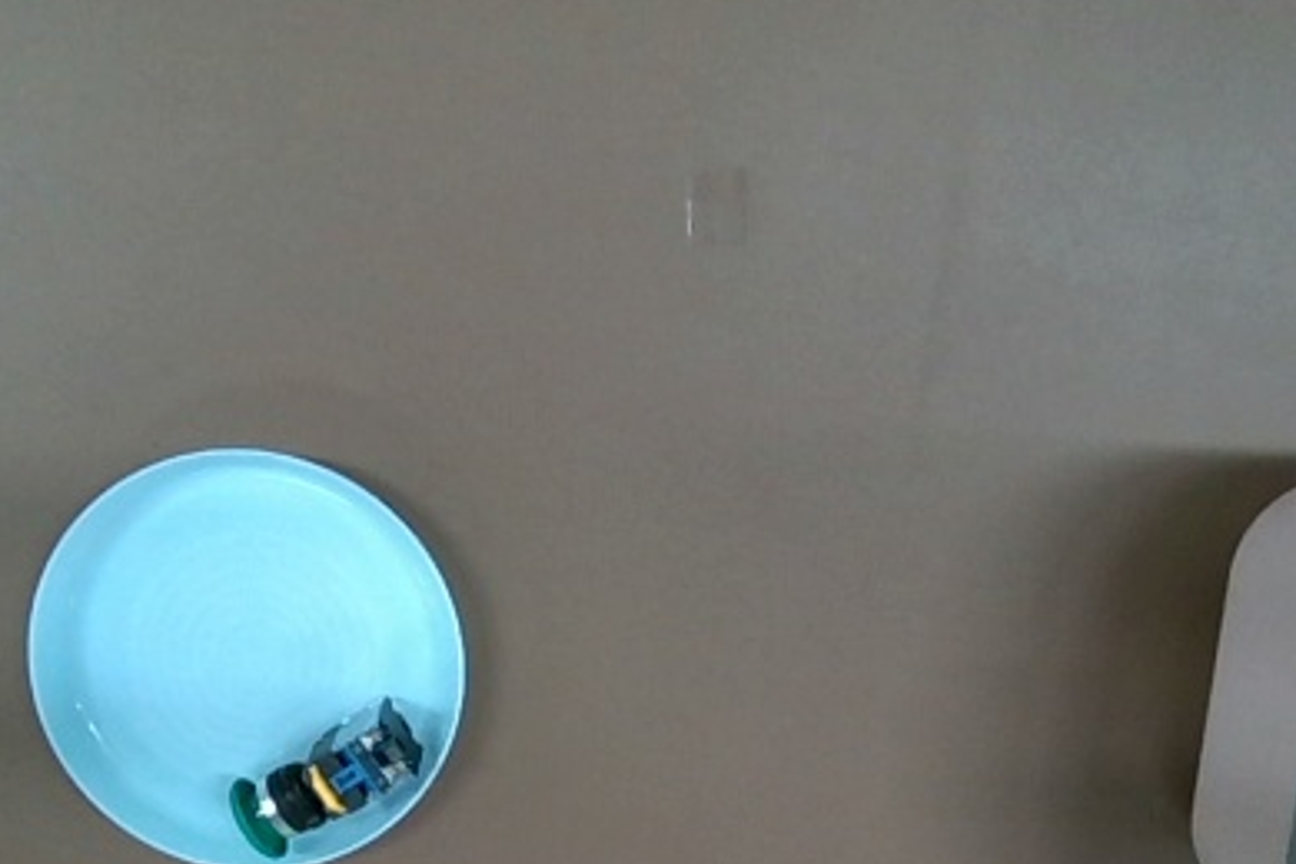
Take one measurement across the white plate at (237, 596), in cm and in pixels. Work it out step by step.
Actual size ≈ 18.4 cm
Edges: (31, 659), (463, 659)
Size in pixels = 463 - 31 = 432 px
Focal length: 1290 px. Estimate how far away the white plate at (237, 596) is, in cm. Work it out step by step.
Distance from the camera = focal length × actual size / size in pixels = 1290 × 18.4 / 432 = 54.9 cm
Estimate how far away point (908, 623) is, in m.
0.556
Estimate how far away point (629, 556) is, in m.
0.550
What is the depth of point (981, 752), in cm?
56.8
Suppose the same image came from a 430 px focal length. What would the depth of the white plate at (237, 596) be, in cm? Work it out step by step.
Distance from the camera = focal length × actual size / size in pixels = 430 × 18.4 / 432 = 18.3 cm
